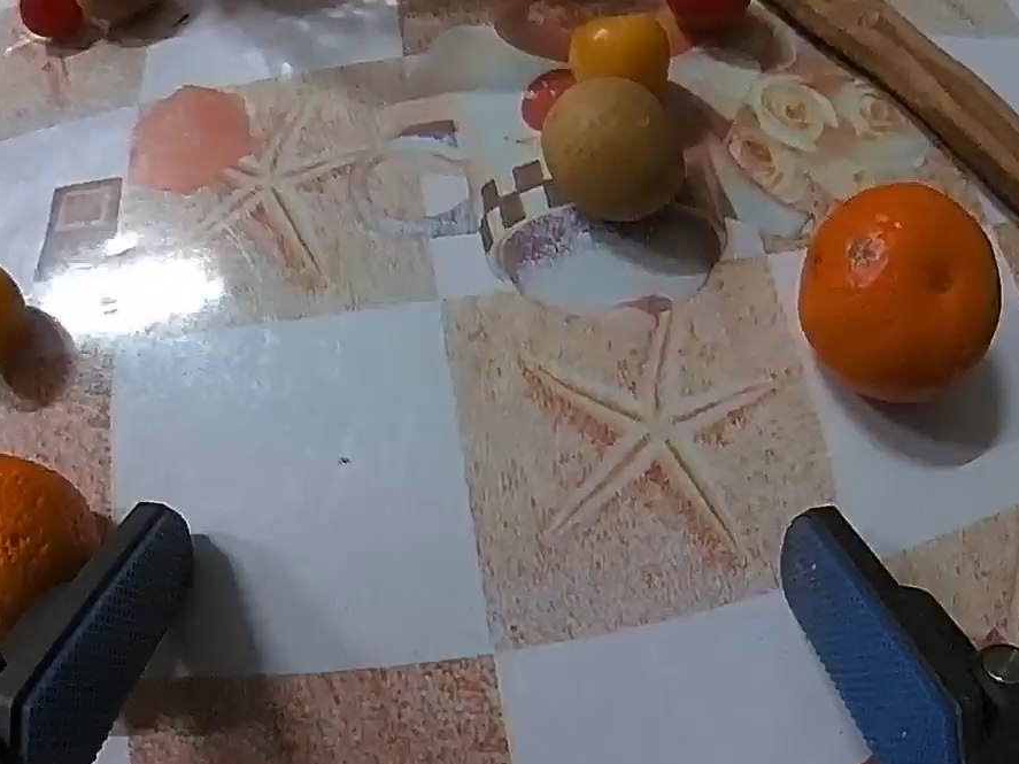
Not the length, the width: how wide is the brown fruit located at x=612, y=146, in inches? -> 0.9 in
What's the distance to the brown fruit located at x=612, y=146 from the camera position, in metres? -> 0.120 m
